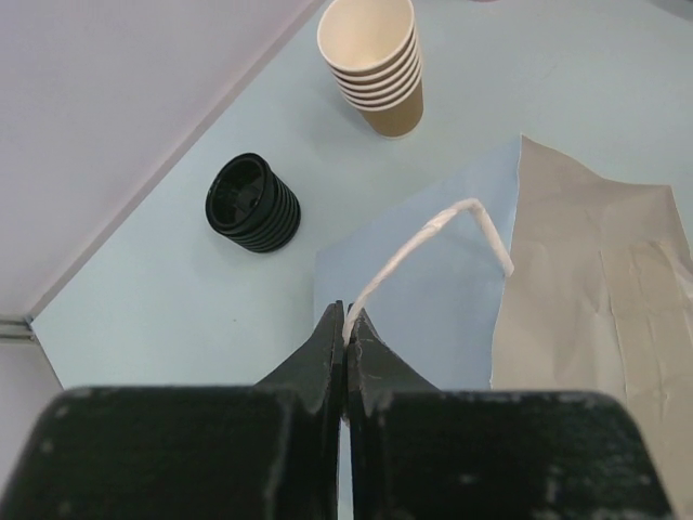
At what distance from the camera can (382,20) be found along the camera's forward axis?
39.4 cm

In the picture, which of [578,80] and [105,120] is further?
[105,120]

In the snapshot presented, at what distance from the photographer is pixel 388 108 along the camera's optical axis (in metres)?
0.428

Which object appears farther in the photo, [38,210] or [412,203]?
[38,210]

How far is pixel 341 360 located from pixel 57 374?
651 millimetres

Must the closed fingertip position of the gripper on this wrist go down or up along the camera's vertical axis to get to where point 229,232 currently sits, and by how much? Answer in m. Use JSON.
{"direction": "up", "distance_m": 0.050}

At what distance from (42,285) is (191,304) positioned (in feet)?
0.861

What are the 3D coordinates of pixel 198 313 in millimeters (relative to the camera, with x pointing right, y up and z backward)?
(-192, -63, -534)

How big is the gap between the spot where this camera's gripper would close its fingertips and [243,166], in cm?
35.3

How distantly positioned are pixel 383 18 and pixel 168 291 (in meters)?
0.414

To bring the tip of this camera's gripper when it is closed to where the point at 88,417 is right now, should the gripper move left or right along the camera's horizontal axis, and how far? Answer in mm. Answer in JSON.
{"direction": "left", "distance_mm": 19}

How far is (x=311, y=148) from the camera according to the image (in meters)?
0.537

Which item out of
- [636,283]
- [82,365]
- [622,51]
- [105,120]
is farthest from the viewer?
[82,365]

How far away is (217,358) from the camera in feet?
1.680

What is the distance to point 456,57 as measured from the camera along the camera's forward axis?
1.652 ft

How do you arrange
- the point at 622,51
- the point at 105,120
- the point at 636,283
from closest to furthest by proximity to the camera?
the point at 636,283 → the point at 622,51 → the point at 105,120

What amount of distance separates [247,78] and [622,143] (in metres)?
0.479

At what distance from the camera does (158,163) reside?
1.996 feet

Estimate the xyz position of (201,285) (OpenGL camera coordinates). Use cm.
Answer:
(-19.0, -2.8, -54.2)

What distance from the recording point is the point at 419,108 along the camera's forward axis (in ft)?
1.549

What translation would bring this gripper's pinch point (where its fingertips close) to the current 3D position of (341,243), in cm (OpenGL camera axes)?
(-0.8, 4.1, -34.5)

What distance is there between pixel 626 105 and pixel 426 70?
22.1 centimetres

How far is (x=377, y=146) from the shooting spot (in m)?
0.509

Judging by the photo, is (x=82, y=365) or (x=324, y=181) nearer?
(x=324, y=181)

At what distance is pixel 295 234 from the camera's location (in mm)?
516

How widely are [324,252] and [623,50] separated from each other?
0.389 m

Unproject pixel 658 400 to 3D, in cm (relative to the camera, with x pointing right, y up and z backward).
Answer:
(27.4, -12.2, -37.2)
